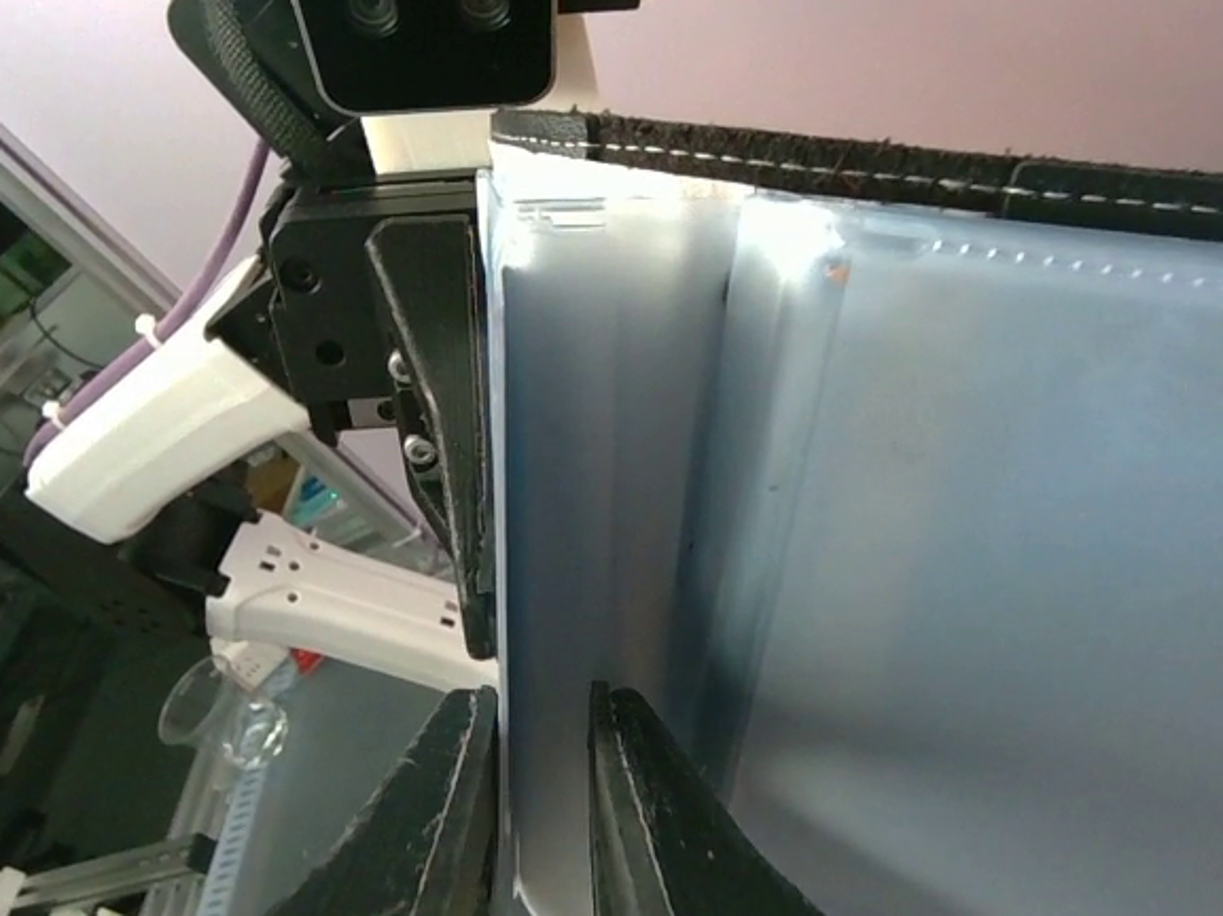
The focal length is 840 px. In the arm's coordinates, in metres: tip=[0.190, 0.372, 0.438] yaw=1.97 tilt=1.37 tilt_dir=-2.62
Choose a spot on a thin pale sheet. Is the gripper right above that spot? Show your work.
Thin pale sheet: at (545, 569)
Spot straight below the gripper: (554, 739)
Offset right in the picture ~ 0.010 m
Offset up in the picture ~ 0.006 m
Picture right, in the arm's axes = (cos(yaw), sin(yaw)) = (cos(1.97), sin(1.97)) = (-0.389, 0.921)
Picture up, in the arm's axes = (-sin(yaw), cos(yaw)) = (-0.921, -0.389)
Move = offset right * picture right + offset up * picture up = 0.010 * (-0.389, 0.921) + 0.006 * (-0.921, -0.389) = (-0.009, 0.007) m
Target = tip + move = (0.190, 0.372) + (-0.009, 0.007) = (0.181, 0.379) m
Length of the move = sqrt((-0.009)**2 + 0.007**2) = 0.011 m
Lined up (within 0.02 m)? 0.011 < 0.02, so yes
